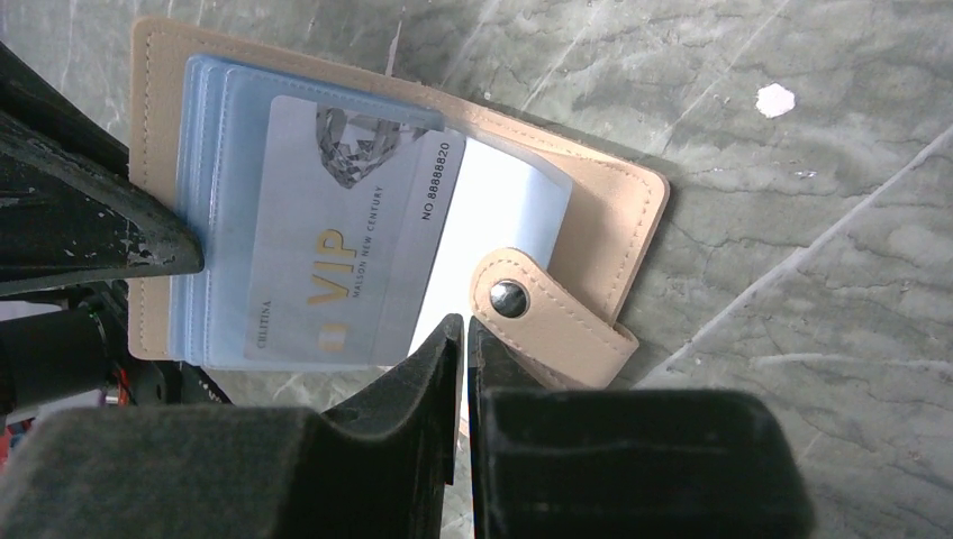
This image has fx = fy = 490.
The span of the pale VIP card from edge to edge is 51 millimetres.
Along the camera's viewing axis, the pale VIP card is 136 millimetres out.
